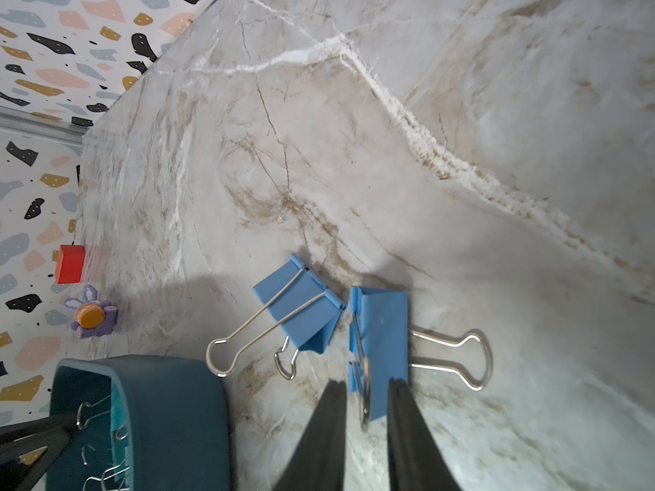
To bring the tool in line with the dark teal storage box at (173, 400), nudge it left.
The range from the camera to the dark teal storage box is 19 cm.
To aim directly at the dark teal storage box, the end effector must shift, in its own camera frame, down.
